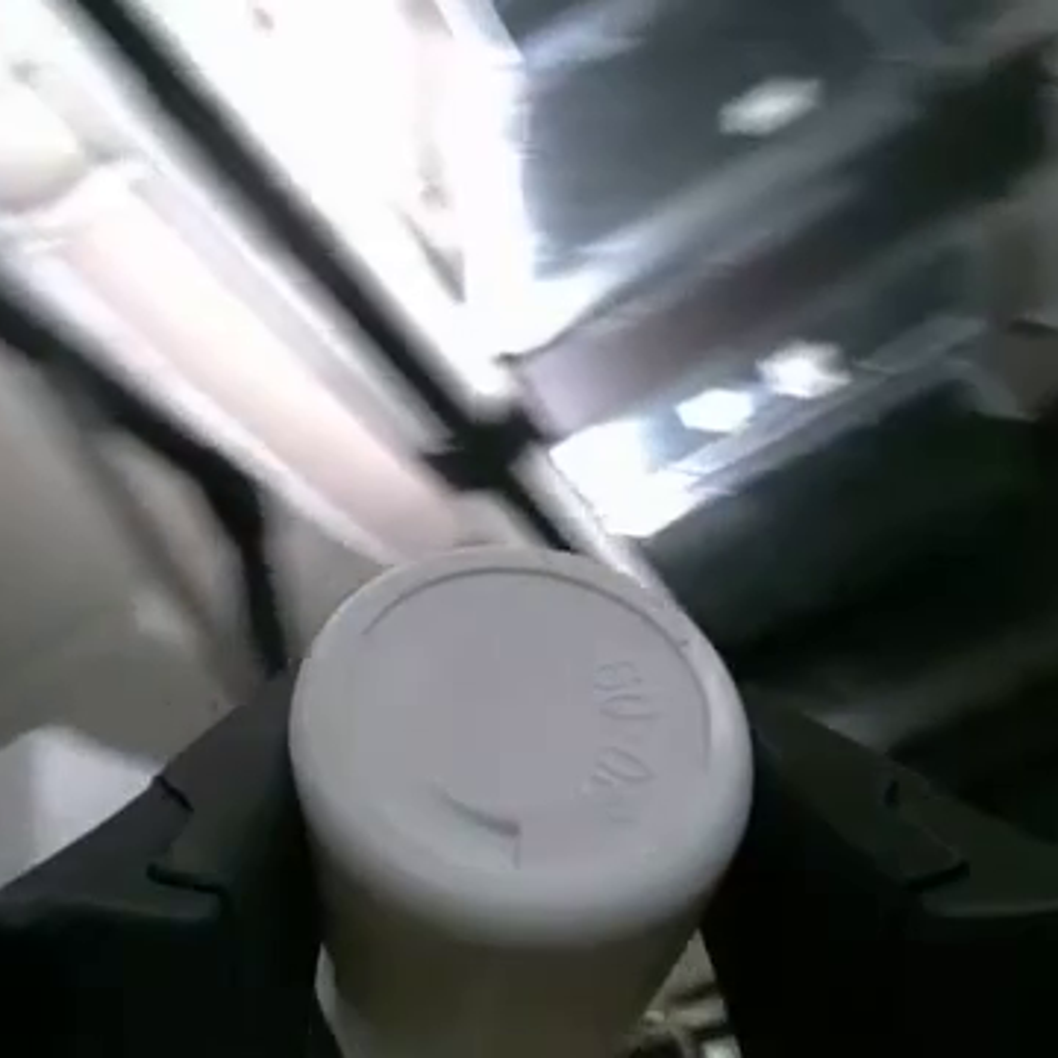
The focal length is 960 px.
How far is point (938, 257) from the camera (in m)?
3.384
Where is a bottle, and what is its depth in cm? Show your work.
Location: (515, 771)
Opposite edges: (301, 802), (750, 802)
Size in the image = 750 - 301 = 449 px
Actual size ≈ 3.6 cm
Depth = focal length * actual size / size in the image = 960 * 3.6 / 449 = 7.7 cm
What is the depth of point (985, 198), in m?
3.266
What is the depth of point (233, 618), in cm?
76.6
